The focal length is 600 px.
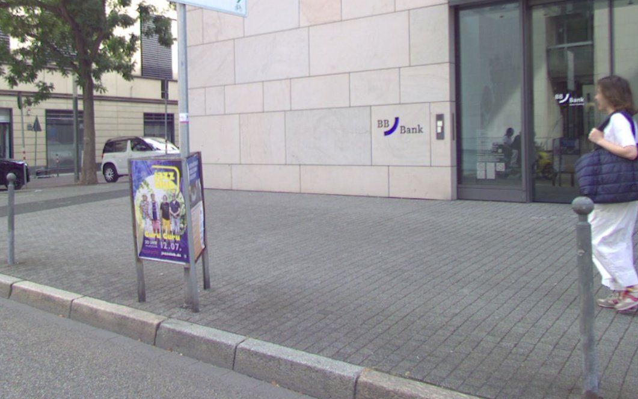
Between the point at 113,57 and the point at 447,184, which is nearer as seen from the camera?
the point at 447,184

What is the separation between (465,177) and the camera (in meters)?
11.2

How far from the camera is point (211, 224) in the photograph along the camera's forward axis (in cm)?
557

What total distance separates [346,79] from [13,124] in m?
23.1

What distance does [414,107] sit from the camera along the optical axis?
1114cm

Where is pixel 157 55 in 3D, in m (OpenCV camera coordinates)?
(-10.54, -9.18, 37.80)

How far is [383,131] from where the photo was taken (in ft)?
37.8

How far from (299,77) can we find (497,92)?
18159 mm

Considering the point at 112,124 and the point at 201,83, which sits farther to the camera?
the point at 112,124

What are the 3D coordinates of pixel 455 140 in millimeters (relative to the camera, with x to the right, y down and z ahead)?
(2337, -1017, 10915)

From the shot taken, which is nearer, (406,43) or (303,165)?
(406,43)

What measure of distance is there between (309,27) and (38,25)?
32.5ft

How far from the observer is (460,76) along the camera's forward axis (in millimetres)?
10868

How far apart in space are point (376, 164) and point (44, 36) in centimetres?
1353

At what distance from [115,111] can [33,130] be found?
7459 millimetres

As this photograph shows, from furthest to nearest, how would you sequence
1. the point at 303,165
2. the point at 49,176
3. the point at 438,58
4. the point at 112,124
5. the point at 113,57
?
1. the point at 112,124
2. the point at 49,176
3. the point at 113,57
4. the point at 303,165
5. the point at 438,58

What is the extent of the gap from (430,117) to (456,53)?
115 cm

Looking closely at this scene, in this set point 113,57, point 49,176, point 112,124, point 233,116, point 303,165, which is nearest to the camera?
point 303,165

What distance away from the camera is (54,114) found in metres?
30.8

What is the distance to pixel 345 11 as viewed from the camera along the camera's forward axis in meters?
11.7

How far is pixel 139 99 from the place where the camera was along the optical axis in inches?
1430

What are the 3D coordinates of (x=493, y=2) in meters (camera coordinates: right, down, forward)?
(2.94, -3.27, 10.55)

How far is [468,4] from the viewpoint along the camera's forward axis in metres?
10.6
